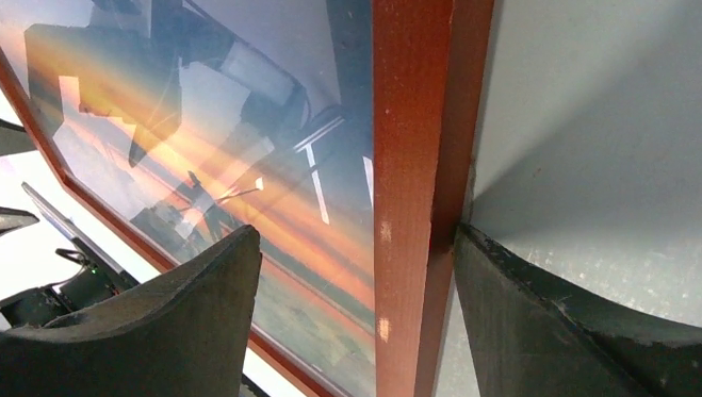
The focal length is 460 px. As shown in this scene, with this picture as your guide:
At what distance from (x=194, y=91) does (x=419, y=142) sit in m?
0.126

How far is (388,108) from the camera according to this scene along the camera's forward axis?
0.376 ft

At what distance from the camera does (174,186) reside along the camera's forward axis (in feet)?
0.929

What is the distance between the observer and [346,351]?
0.818ft

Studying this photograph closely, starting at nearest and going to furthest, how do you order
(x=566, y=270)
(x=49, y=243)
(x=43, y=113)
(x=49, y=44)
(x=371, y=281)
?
(x=566, y=270), (x=371, y=281), (x=49, y=44), (x=43, y=113), (x=49, y=243)

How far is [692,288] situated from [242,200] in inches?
7.17

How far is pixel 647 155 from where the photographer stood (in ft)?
0.324

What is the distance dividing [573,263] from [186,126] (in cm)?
18.0

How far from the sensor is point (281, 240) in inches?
8.84

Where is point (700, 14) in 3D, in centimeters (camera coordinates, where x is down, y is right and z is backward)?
(-3.3, 6.2, -7.8)

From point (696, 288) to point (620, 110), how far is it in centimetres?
5.0

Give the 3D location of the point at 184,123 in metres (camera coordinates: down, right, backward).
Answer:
(-0.037, -0.082, -0.225)

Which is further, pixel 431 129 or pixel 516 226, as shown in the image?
pixel 516 226

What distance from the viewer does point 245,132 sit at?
190mm

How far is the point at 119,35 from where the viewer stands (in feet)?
0.713

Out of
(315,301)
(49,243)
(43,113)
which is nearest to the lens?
(315,301)

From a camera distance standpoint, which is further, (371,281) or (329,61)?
(371,281)

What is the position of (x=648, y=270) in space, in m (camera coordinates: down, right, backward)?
(0.018, 0.076, -0.116)

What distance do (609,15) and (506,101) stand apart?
0.098 ft

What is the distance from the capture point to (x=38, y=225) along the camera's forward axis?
0.951 m

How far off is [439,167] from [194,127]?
0.145 meters

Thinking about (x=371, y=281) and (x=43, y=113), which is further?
(x=43, y=113)

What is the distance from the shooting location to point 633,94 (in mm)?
93
